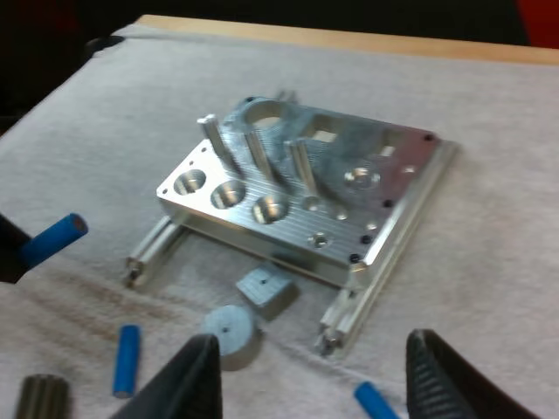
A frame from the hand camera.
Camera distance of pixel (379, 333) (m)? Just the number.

0.463

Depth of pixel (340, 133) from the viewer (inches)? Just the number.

22.2

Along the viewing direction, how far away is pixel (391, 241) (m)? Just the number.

0.482

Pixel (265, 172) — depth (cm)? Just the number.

54.6

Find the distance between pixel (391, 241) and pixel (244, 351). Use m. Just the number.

0.163

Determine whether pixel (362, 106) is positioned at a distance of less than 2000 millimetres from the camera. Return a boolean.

true

